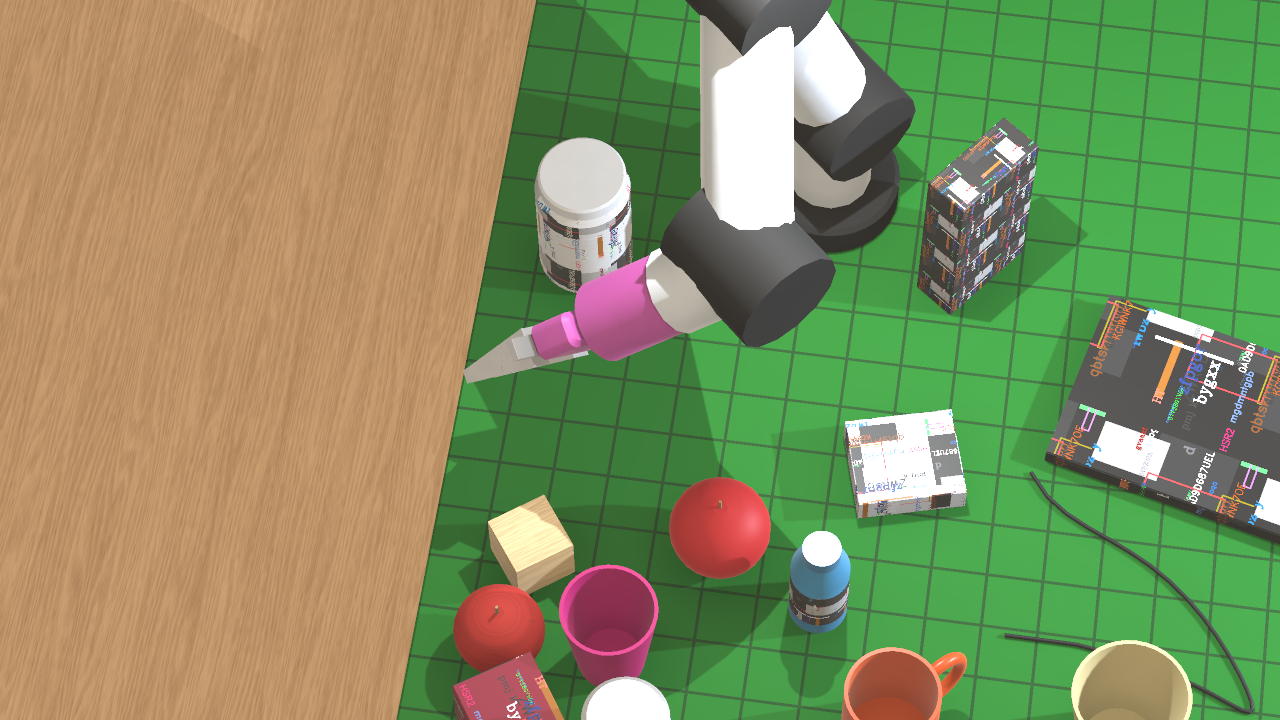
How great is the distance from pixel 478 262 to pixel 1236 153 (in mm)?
1159

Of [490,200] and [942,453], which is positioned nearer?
[942,453]

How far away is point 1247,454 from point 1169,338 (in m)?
0.119

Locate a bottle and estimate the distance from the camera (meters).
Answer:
(819, 583), 2.713 meters

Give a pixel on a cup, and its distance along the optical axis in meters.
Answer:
(609, 621), 2.775 meters

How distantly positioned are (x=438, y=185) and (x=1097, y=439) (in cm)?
129.8

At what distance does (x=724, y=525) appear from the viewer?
275.0 centimetres

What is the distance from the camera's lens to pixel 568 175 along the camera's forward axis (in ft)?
9.290

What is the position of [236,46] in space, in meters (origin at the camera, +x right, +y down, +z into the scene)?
(-0.461, -0.358, 4.063)

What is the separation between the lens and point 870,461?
282.6 cm

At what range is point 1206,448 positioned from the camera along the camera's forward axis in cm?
284.0

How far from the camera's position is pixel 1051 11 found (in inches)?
120.37

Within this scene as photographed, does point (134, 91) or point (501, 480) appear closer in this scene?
point (501, 480)

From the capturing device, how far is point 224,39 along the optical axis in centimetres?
406.8

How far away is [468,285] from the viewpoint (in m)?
3.910

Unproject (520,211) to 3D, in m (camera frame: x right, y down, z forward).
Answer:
(-0.100, -0.124, 2.970)

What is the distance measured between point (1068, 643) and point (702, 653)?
286 mm

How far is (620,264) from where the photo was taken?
290.9 centimetres

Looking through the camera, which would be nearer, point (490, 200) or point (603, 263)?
point (603, 263)
